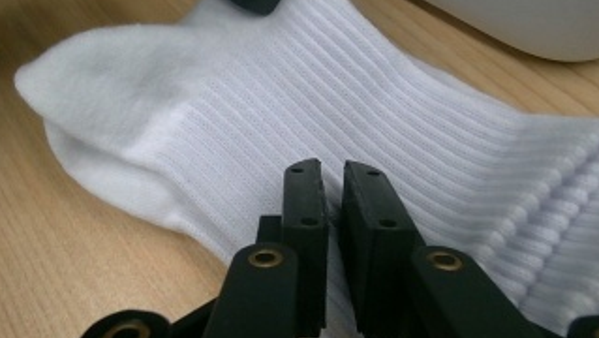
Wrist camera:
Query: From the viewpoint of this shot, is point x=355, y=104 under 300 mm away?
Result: yes
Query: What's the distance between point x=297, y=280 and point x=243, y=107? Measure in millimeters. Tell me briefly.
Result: Estimated: 72 mm.
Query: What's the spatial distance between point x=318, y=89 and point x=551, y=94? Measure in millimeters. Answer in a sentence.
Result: That's roughly 79 mm.
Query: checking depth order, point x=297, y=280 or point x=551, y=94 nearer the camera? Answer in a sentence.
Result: The nearer one is point x=297, y=280.
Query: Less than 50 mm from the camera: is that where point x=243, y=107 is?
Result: no
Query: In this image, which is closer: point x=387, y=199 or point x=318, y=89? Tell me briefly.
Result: Point x=387, y=199, it seems.
